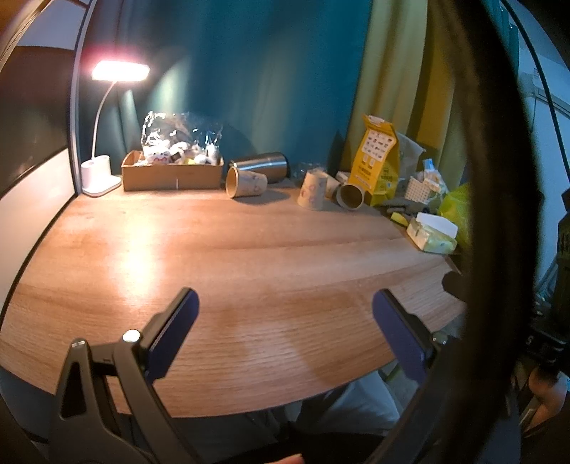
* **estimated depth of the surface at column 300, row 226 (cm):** 46.0
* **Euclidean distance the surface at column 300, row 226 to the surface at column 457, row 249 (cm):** 45.4
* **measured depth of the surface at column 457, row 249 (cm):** 46.9
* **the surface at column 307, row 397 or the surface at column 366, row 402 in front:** surface at column 307, row 397
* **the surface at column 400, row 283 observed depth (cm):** 35.7
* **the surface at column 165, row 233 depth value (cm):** 34.6
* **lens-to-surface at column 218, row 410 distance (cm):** 14.7
